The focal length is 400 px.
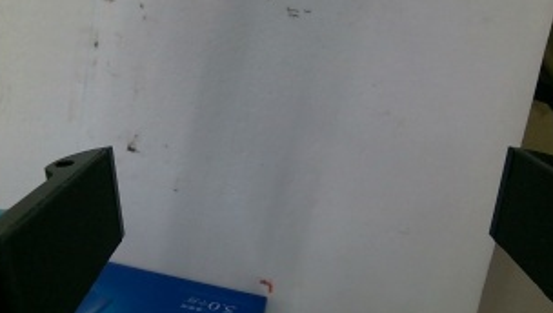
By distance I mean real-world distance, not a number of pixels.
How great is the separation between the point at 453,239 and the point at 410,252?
1.19 inches

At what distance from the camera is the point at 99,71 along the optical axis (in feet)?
0.897

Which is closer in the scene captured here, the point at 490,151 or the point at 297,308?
the point at 490,151

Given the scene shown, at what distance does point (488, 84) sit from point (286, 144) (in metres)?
0.137

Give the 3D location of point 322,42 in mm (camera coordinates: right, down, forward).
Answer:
(31, -75, 261)

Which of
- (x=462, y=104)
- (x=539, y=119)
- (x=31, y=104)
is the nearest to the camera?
(x=462, y=104)

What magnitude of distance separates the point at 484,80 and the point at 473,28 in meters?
0.035

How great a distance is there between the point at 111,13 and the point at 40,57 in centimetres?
6.1

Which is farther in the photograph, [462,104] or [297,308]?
[297,308]

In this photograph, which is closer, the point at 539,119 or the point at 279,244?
the point at 279,244

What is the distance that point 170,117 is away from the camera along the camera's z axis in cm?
27.3

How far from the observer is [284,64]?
0.264 meters

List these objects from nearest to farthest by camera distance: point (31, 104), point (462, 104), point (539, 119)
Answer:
point (462, 104) < point (31, 104) < point (539, 119)

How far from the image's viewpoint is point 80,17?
27.0 cm

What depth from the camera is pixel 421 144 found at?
264 millimetres

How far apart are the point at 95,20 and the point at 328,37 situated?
0.526 ft

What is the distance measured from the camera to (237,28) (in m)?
0.263

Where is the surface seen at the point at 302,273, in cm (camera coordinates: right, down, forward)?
(1.8, 8.3, 27.9)

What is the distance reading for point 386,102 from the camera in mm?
262

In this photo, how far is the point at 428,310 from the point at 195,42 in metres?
0.244

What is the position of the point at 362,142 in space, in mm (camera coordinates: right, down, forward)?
(58, -9, 266)

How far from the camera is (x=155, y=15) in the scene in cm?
26.6

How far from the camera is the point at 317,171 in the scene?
0.887 feet
